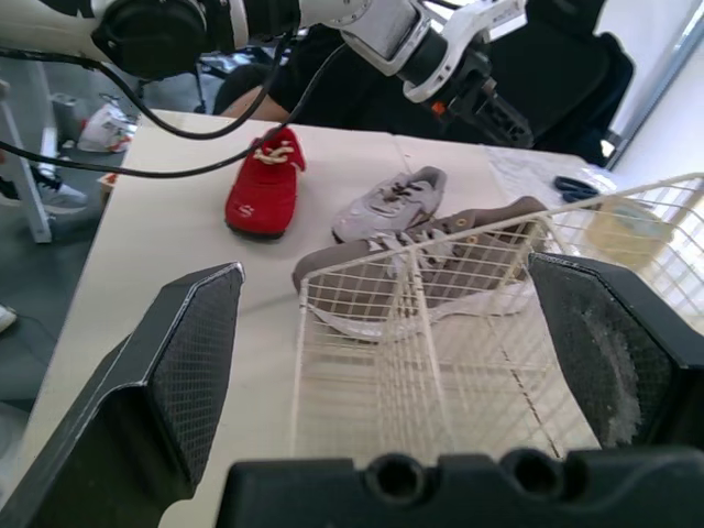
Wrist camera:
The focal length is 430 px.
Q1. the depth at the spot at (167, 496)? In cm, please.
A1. ~6.7 centimeters

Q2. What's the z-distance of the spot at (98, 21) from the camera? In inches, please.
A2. ~10.4 inches

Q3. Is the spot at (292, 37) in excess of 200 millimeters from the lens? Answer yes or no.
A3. yes

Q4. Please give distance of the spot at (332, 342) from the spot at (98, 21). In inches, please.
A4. ~11.4 inches

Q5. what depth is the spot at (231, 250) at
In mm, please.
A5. ~446 millimeters

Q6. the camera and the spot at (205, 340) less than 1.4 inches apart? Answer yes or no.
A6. no

